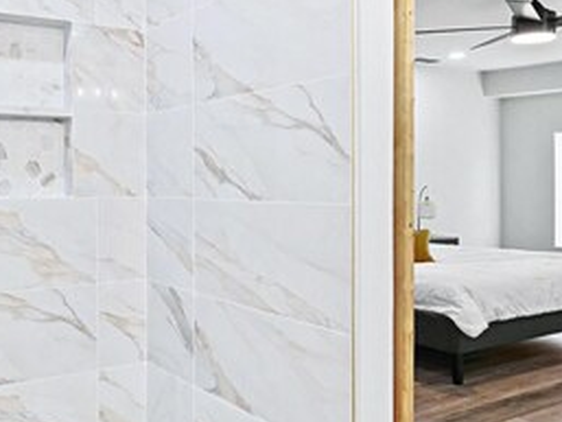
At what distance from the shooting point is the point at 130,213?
2678mm

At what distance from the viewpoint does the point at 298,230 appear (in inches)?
81.4

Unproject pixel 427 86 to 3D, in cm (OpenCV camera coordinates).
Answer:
(156, -142, 811)

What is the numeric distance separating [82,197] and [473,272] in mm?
3192

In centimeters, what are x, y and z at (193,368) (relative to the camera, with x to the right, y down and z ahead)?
(-34, 58, 251)

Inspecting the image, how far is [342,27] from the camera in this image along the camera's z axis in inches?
74.8

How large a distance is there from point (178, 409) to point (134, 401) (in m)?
0.25

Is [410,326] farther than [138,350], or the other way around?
[138,350]

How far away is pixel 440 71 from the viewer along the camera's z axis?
823 cm

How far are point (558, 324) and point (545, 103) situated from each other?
406 centimetres

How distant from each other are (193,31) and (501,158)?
705 cm

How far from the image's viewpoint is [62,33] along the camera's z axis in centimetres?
251

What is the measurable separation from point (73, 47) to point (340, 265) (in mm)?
1344

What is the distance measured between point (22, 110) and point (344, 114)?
1.22 metres

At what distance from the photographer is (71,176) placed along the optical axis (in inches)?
98.5

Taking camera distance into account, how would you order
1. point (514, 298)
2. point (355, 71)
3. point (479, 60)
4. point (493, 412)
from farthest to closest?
point (479, 60) > point (514, 298) > point (493, 412) > point (355, 71)

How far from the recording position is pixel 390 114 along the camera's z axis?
1.94 m

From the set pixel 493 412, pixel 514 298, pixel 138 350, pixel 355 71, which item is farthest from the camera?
pixel 514 298

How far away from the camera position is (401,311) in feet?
6.55

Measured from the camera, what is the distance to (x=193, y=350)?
250 centimetres

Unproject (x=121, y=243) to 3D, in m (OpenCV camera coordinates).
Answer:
(-0.65, 0.13, 2.65)

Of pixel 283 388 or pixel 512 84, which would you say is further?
pixel 512 84

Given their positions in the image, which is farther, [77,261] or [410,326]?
[77,261]
